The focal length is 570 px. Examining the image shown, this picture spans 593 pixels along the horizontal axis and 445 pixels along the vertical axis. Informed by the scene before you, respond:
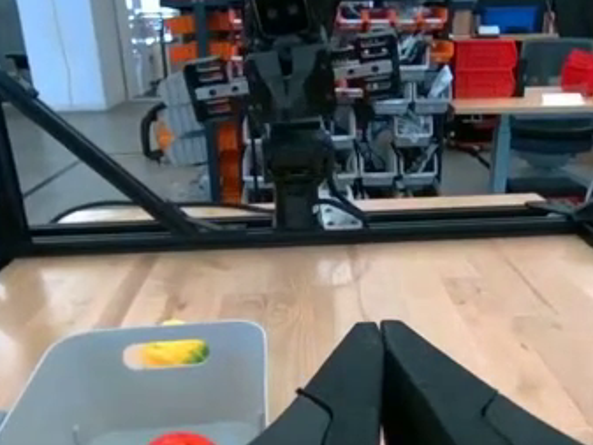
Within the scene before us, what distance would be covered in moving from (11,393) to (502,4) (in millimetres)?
3848

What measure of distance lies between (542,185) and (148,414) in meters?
2.781

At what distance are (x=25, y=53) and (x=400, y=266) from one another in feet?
17.322

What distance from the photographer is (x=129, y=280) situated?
62.9 centimetres

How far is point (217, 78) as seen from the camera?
0.520 metres

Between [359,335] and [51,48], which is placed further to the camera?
[51,48]

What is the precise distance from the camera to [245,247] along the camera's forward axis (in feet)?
2.316

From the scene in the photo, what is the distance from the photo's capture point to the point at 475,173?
3448 millimetres

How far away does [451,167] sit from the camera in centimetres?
353.4

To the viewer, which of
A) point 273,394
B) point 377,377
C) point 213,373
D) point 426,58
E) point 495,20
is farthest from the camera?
point 495,20

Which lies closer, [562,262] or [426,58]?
[562,262]

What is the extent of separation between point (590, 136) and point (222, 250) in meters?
2.533

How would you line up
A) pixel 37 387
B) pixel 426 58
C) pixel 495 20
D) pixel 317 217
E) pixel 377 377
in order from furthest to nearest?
pixel 495 20, pixel 426 58, pixel 317 217, pixel 37 387, pixel 377 377

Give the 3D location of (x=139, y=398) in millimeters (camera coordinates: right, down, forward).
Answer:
(-107, 121, 388)

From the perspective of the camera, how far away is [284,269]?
641 mm

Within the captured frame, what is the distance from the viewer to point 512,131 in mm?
2678

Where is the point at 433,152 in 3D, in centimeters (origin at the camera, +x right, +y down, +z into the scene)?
(55.4, -28.0, 227.9)

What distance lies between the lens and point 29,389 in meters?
0.322

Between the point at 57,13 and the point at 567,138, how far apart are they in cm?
423.6

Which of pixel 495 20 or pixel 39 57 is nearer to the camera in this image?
pixel 495 20

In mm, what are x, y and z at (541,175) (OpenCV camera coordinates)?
(1301, -250, 2972)

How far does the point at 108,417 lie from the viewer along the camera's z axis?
1.280 ft

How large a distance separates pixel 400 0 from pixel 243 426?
1981mm
